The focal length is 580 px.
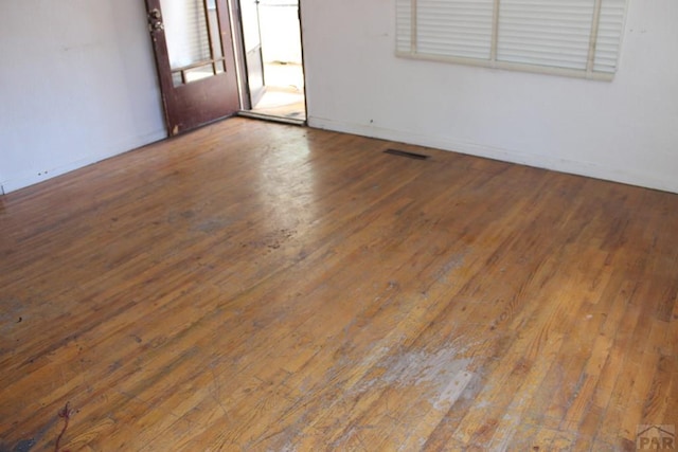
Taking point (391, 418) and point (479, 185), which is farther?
point (479, 185)

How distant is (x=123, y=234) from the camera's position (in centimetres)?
379

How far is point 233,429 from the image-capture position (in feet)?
7.33

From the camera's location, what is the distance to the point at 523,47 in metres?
4.33

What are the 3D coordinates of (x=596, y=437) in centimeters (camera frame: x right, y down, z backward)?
(94, 77, -213)

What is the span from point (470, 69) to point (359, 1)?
116cm

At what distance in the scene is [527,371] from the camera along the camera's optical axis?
2.47m

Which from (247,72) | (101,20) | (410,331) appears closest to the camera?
(410,331)

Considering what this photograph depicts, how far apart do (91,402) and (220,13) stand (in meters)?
4.34

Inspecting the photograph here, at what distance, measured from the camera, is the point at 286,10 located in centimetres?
878

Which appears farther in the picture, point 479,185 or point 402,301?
point 479,185

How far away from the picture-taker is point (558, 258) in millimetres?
3291

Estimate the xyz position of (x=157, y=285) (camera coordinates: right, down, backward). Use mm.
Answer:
(-996, 325, -3201)

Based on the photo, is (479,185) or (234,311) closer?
(234,311)

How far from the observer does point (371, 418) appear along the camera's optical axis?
2260mm

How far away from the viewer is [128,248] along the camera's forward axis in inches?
142

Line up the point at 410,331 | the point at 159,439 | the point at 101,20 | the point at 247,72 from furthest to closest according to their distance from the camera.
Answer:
the point at 247,72
the point at 101,20
the point at 410,331
the point at 159,439

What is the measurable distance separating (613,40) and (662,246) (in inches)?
58.6

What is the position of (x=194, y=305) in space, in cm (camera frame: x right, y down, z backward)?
(-74, 41, -301)

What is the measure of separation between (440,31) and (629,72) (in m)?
1.46

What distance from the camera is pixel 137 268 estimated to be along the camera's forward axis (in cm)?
338

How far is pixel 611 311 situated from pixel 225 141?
3770 mm

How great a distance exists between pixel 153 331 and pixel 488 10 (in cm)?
334
